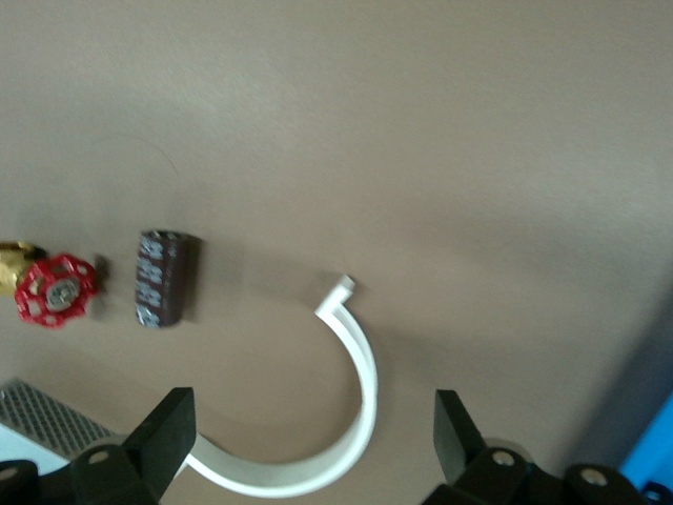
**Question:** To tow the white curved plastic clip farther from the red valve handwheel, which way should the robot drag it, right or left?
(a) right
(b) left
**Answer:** (a) right

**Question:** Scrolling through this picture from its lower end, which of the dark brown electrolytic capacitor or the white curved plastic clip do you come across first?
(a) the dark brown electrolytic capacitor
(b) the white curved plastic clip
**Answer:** (b) the white curved plastic clip

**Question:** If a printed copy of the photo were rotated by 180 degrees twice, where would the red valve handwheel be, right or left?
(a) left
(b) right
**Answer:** (a) left

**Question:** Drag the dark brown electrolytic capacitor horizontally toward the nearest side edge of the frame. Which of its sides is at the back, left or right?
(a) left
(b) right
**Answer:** (b) right

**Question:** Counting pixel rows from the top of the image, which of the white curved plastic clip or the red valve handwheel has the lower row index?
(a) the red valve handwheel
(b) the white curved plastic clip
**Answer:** (a) the red valve handwheel

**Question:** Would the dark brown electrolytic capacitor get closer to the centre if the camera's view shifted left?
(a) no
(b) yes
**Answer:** (b) yes

